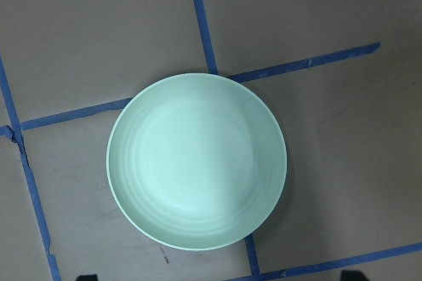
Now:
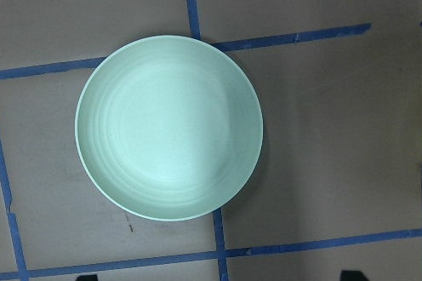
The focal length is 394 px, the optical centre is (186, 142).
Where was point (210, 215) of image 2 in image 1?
[242, 241]
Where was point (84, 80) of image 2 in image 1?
[112, 122]
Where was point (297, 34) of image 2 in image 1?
[309, 59]
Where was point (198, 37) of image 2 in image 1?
[215, 71]
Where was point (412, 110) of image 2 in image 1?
out of view
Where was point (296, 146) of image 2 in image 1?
[320, 166]
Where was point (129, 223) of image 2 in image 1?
[164, 255]
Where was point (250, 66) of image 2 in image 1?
[267, 94]
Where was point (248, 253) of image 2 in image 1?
[283, 275]
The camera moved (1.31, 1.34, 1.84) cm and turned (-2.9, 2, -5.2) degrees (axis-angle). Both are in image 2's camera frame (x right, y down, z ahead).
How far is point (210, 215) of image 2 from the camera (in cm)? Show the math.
In image 1: (242, 241)
Lens distortion: small
Corrected for the turn = (242, 241) rotated by (2.9, -2, 5.2) degrees = (219, 224)
Parallax in x = 219 - 210 = 9 px, too small to triangulate
Depth by eye ≈ 46.5 cm
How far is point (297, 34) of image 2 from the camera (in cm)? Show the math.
In image 1: (309, 59)
Lens distortion: small
Corrected for the turn = (309, 59) rotated by (2.9, -2, 5.2) degrees = (303, 50)
Parallax in y = 50 - 34 = 16 px
Pixels from centre = 50 - 142 = -92 px
Depth = (focal length · move down - pixels from centre · move ahead) / parallax = (394 · 1.34 - (-92) · 1.84) / 16 = (527.96 - (-169.28)) / 16 = 697.24 / 16 = 43.6 cm
